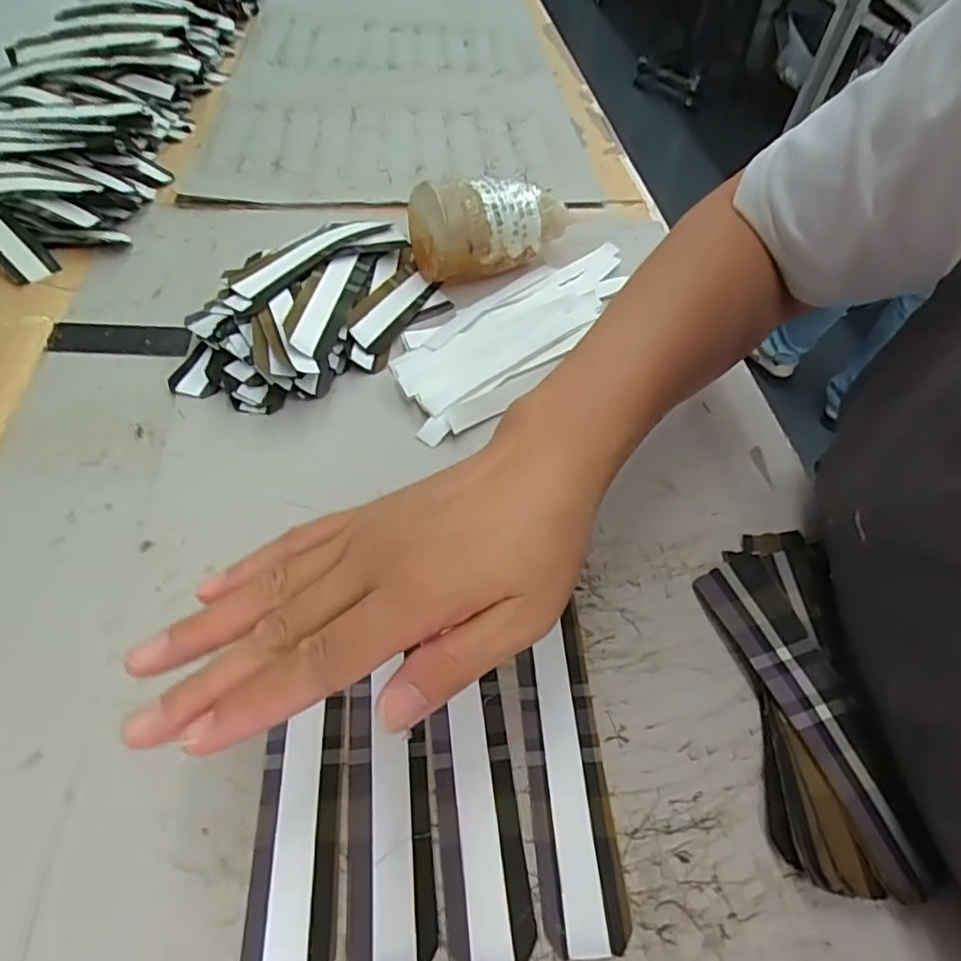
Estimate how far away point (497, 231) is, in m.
0.429
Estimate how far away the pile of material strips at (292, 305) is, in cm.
42.0
